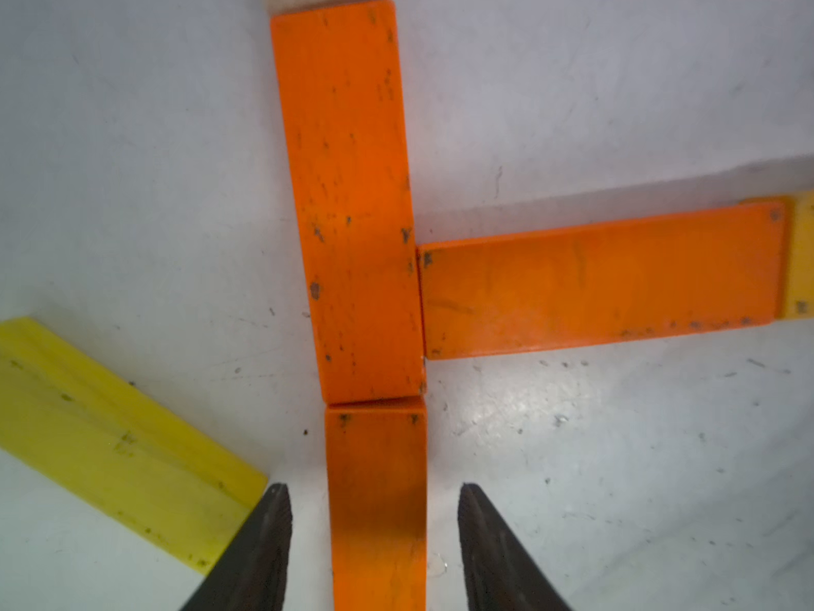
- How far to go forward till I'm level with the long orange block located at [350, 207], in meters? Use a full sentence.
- Counting only the direction the gripper points, the long orange block located at [350, 207] is ahead of the jaw tips by 0.020 m.
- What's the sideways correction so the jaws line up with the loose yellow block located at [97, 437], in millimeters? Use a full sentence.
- In the left-right direction, the loose yellow block located at [97, 437] is displaced from the claw by 73 mm left.
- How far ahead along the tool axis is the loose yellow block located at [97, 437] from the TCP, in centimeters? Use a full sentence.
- Along the tool axis, the loose yellow block located at [97, 437] sits beyond the tool tip by 0.6 cm.
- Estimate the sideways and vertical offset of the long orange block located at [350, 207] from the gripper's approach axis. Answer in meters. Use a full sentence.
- The alignment correction needed for the long orange block located at [350, 207] in the end effector's frame is 0.004 m left and 0.070 m up.
